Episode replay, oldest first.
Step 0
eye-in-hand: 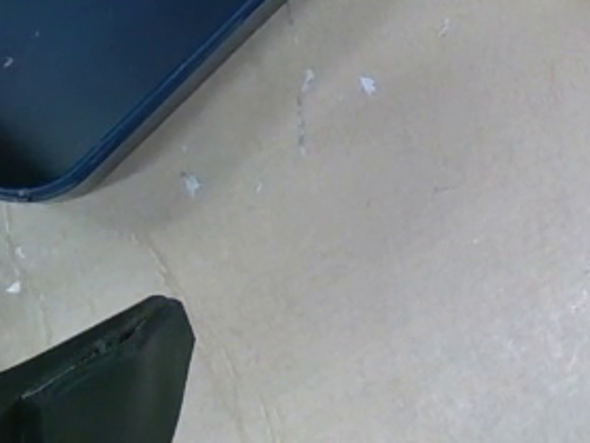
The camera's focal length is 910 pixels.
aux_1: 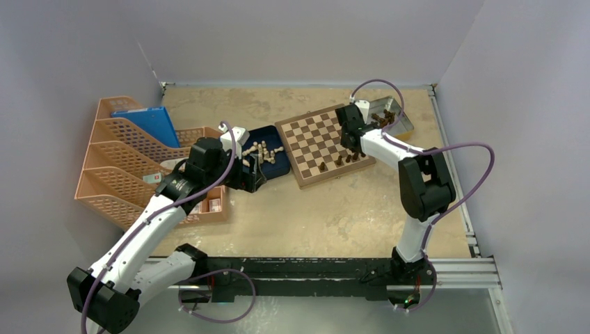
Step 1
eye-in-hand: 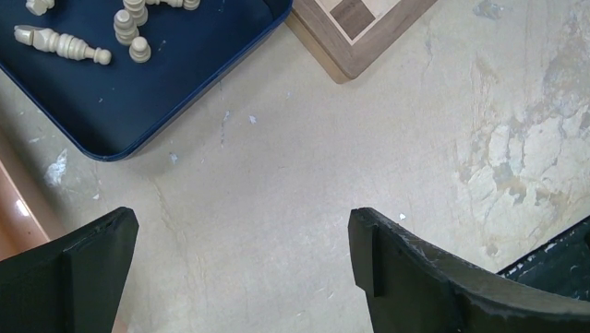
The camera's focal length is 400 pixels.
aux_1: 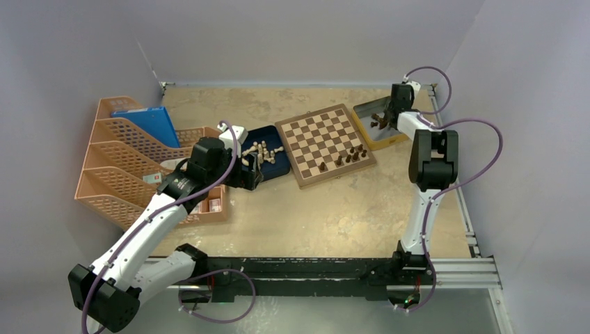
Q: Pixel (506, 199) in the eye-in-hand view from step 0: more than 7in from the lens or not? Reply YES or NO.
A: YES
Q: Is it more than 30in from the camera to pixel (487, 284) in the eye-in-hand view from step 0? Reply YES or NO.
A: NO
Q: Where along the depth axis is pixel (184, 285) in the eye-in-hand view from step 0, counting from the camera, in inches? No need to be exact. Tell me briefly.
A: 13in or so.
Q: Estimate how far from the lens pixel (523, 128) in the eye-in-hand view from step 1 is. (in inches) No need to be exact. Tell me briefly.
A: It's roughly 17in from the lens.
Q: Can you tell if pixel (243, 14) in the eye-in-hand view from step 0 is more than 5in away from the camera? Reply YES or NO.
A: YES
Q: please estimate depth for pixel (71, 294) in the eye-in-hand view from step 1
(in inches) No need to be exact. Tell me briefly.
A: It's about 4in away.
